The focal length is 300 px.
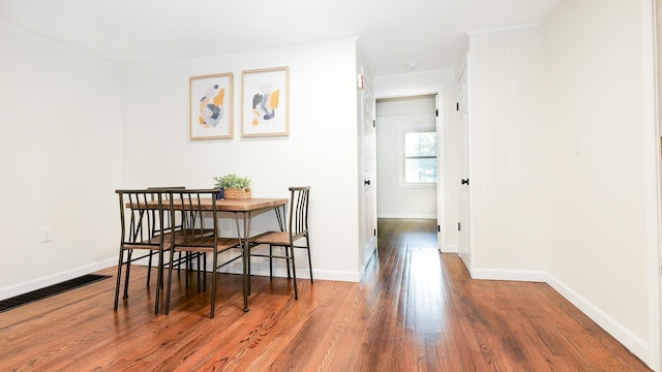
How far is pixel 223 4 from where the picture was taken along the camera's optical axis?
2.32 meters

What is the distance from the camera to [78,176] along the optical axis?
3.06 m

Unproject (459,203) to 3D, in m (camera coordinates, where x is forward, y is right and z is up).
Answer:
(3.54, 1.50, -0.20)

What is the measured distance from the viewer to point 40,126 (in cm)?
276

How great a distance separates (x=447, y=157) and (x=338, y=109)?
175 cm

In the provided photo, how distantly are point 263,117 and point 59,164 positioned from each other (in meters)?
1.98

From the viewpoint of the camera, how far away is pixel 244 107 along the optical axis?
307 centimetres

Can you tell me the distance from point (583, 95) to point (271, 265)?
2.71 meters

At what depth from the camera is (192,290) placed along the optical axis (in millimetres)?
2582

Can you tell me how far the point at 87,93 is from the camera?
10.3 feet

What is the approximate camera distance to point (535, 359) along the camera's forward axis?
1.52 meters

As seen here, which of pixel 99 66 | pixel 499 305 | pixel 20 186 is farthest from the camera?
pixel 99 66

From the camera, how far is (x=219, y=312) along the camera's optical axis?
6.98ft

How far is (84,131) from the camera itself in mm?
3125

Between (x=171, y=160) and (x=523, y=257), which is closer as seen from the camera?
(x=523, y=257)

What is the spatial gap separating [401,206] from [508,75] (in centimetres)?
467

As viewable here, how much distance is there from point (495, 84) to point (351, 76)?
1307 millimetres

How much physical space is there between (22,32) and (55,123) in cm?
78

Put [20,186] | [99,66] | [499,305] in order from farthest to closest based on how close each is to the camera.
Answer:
[99,66] > [20,186] > [499,305]

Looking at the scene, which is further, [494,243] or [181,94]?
[181,94]

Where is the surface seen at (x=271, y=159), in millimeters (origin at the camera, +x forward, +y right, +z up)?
(3014, -589, 261)

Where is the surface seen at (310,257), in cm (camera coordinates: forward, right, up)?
(283, -19, -67)
